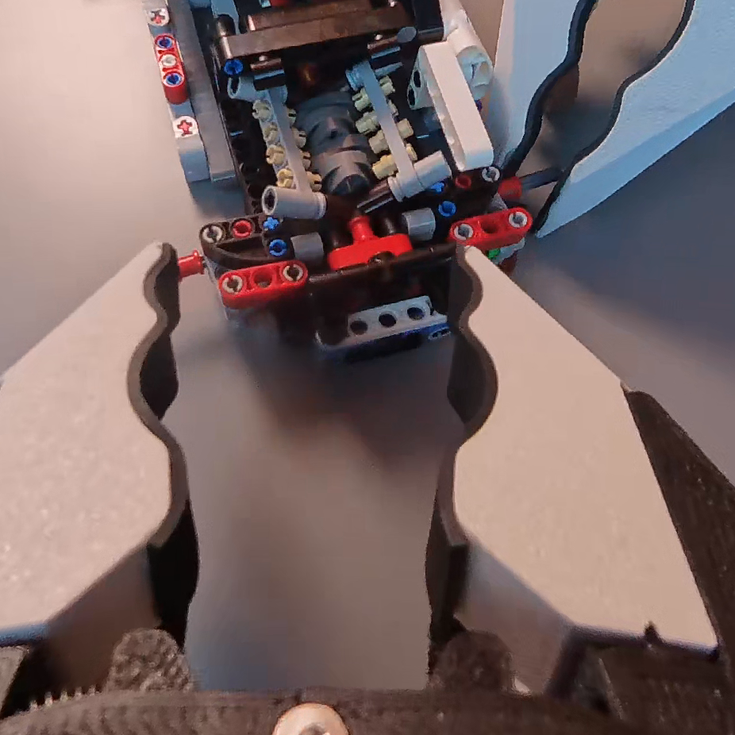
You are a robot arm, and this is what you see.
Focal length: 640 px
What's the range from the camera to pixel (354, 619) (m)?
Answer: Close to 0.166 meters.
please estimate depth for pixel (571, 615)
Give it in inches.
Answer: Pixel (571, 615) sits about 2.7 inches away.
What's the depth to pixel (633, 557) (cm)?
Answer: I'd estimate 7.4 centimeters.
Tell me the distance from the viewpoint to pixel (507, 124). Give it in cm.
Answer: It's roughly 18.4 centimeters from the lens.
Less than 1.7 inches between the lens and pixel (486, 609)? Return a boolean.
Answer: False
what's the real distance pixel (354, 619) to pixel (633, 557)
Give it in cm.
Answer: About 10.6 centimeters, straight-line.
